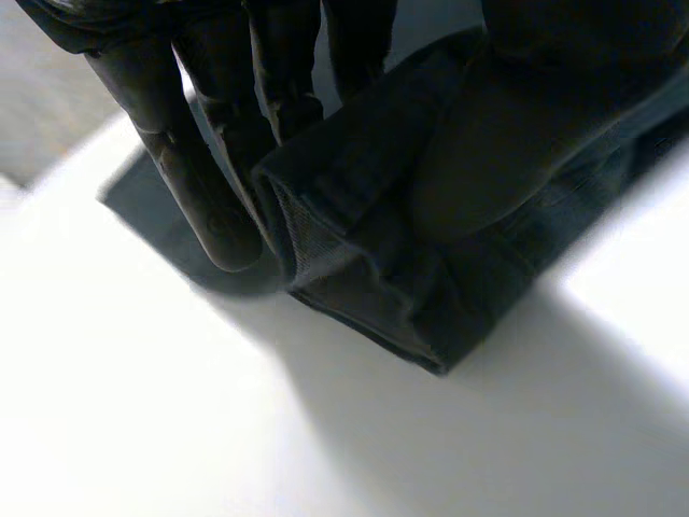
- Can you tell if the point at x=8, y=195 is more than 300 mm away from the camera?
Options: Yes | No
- Yes
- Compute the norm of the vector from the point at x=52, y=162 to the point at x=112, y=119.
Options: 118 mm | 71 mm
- 118 mm
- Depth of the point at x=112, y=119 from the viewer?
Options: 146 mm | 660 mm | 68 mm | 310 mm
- 660 mm
